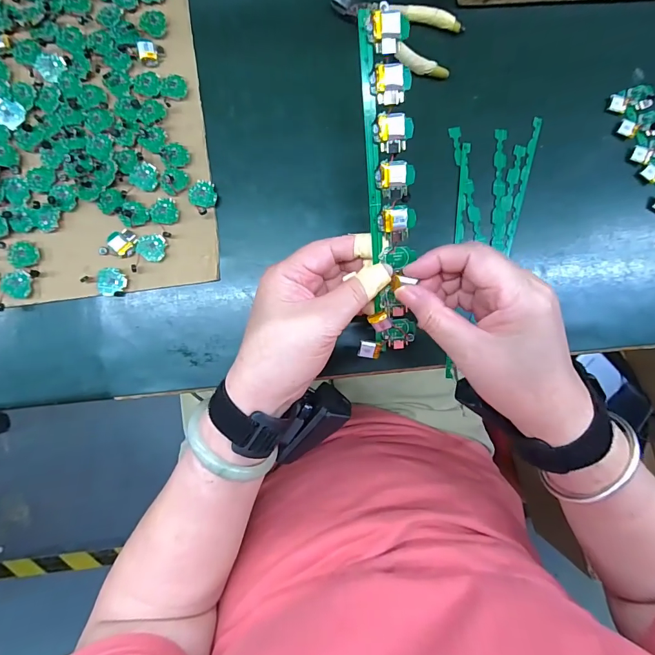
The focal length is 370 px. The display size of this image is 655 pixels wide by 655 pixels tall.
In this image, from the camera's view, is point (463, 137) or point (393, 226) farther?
point (463, 137)

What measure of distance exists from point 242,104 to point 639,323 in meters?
0.431

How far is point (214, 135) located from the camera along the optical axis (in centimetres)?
33.3

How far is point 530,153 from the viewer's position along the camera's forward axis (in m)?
0.344

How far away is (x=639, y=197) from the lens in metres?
0.350

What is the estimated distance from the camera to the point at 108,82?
32.0 centimetres

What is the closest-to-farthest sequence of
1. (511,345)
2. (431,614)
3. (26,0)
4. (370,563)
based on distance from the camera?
(511,345) → (431,614) → (370,563) → (26,0)

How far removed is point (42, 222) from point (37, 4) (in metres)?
0.198

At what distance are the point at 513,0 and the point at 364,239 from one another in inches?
12.27

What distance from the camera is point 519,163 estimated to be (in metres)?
0.344

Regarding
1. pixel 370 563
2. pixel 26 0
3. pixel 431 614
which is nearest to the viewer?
pixel 431 614

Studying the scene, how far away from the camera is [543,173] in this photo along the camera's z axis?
344mm

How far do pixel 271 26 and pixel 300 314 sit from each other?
305 mm

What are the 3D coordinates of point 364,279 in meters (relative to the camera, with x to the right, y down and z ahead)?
(0.026, -0.034, 0.249)

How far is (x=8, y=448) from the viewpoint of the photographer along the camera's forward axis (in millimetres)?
1045

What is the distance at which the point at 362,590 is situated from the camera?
0.249m

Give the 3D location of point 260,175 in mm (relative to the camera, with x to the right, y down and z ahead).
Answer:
(-63, -144, 337)

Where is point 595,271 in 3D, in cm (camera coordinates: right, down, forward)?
(25.9, -5.5, 34.6)

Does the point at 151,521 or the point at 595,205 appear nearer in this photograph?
the point at 151,521

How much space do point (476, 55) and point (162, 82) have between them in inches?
11.97

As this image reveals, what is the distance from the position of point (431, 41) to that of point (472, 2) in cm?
5.2

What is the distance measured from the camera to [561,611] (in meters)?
0.236

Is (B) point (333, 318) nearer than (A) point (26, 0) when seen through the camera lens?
Yes
